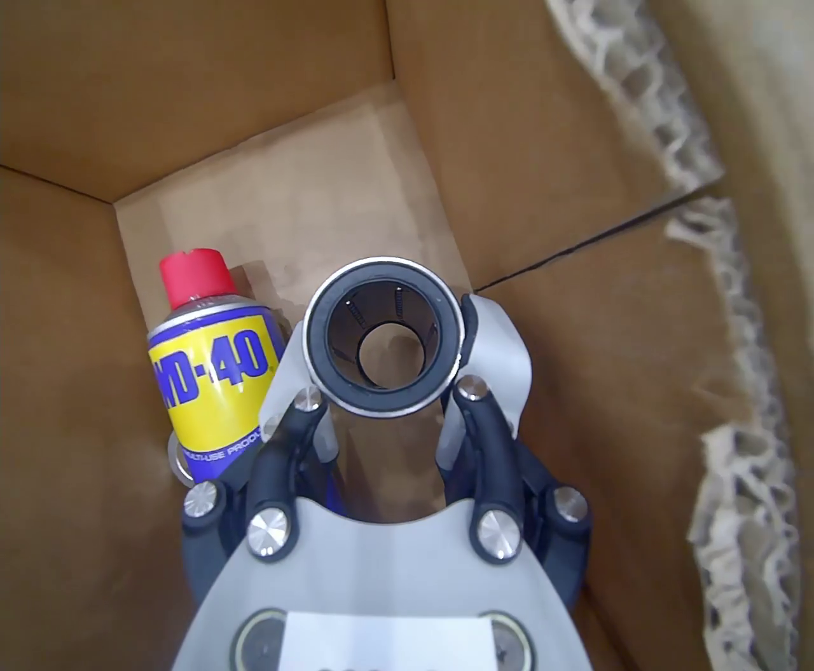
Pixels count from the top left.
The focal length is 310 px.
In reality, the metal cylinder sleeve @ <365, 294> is 48 millimeters wide.
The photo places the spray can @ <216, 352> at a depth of 137 millimeters.
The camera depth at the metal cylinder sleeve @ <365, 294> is 102 millimeters.
